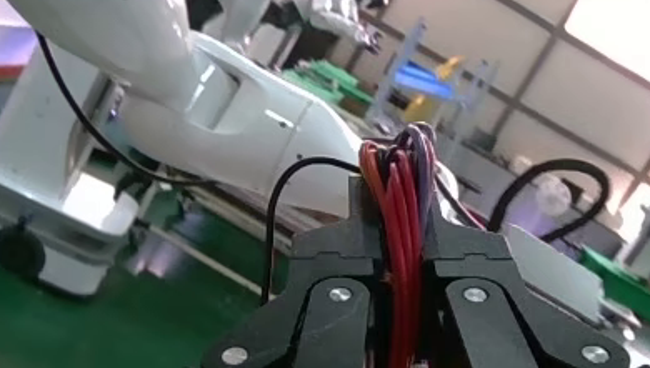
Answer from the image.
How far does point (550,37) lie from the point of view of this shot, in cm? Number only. 793.7
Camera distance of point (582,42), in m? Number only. 7.901
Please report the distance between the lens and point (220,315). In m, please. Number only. 3.163
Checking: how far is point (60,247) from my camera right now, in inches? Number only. 103.2
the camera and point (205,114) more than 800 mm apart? No.
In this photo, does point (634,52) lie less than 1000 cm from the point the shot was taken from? Yes.
